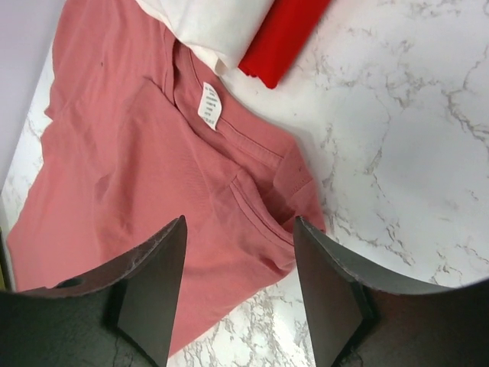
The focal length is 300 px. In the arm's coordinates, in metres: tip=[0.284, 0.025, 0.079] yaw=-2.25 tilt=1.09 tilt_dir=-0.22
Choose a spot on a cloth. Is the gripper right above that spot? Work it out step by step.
Cloth: at (289, 23)
Where the gripper would land: (304, 218)
Gap right in the picture ≈ 0.006 m (measured in the arm's xy plane; from this camera angle, the point appears left of the landing spot)
Gap up in the picture ≈ 0.122 m
Picture right, in the arm's axes = (cos(yaw), sin(yaw)) = (cos(-2.25), sin(-2.25)) = (-0.628, -0.778)
Picture up, in the arm's axes = (-sin(yaw), cos(yaw)) = (0.778, -0.628)
Move = gap right × picture right + gap up × picture up = 0.006 × (-0.628, -0.778) + 0.122 × (0.778, -0.628) = (0.091, -0.081) m
Target = tip + move = (0.284, 0.025) + (0.091, -0.081) = (0.375, -0.056) m
Length of the move = √(0.091² + (-0.081)²) = 0.122 m
Lined up (within 0.02 m)? 0.122 ≥ 0.02, so no
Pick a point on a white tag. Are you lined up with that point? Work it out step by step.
White tag: at (209, 110)
Where the gripper would land: (304, 218)
Gap right in the picture ≈ -0.081 m
Gap up in the picture ≈ 0.088 m
Picture right, in the arm's axes = (cos(yaw), sin(yaw)) = (cos(-2.25), sin(-2.25)) = (-0.628, -0.778)
Picture up, in the arm's axes = (-sin(yaw), cos(yaw)) = (0.778, -0.628)
Move = gap right × picture right + gap up × picture up = -0.081 × (-0.628, -0.778) + 0.088 × (0.778, -0.628) = (0.119, 0.008) m
Target = tip + move = (0.284, 0.025) + (0.119, 0.008) = (0.403, 0.033) m
Length of the move = √(0.119² + 0.008²) = 0.119 m
Lined up (within 0.02 m)? 0.119 ≥ 0.02, so no
